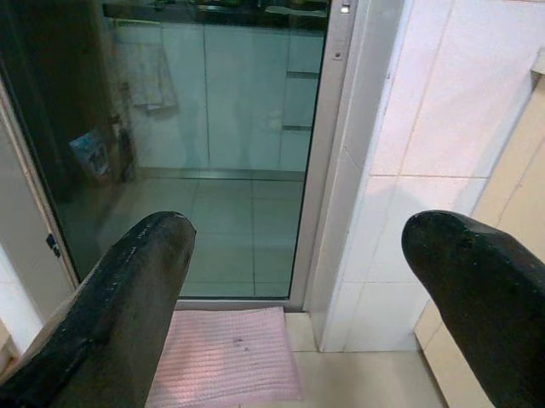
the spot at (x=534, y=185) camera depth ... 48.7cm
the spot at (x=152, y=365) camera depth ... 7.4cm
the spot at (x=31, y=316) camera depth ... 77.0cm
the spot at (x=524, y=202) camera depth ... 50.3cm
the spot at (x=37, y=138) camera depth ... 71.1cm
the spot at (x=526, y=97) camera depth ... 49.5cm
